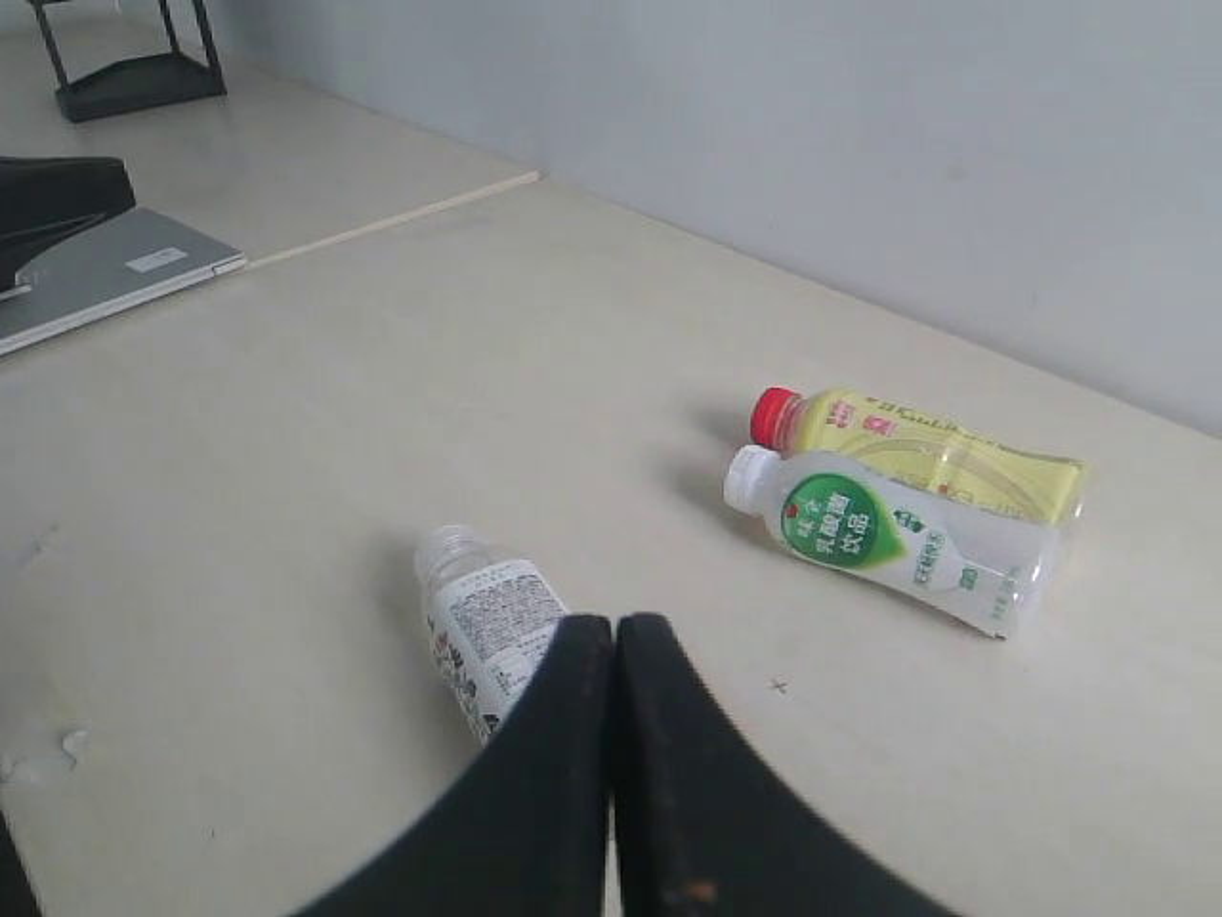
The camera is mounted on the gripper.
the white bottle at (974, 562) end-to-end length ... 18 cm
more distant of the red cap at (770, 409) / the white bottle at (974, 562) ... The red cap
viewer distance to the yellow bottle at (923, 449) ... 56 cm
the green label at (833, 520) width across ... 6 cm
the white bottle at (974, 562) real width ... 6 cm
